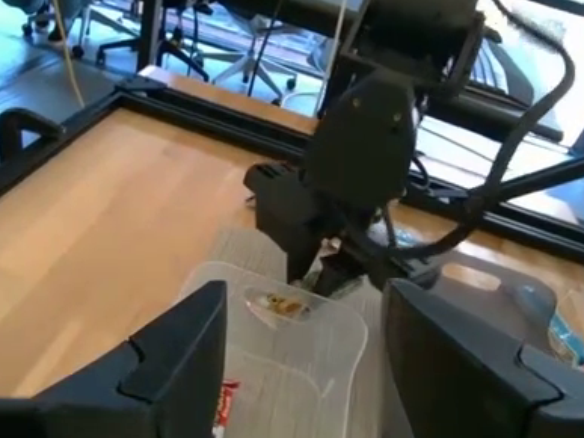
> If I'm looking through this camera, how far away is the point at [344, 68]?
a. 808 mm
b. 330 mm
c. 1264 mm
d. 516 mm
b
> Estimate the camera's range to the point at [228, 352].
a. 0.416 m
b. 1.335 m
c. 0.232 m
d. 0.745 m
a
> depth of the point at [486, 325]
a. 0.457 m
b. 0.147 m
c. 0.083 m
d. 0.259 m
c
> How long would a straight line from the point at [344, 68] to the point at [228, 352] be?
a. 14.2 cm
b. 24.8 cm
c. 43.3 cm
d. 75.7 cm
b
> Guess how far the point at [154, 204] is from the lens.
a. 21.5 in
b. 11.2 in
a
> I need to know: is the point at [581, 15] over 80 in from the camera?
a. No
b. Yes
b
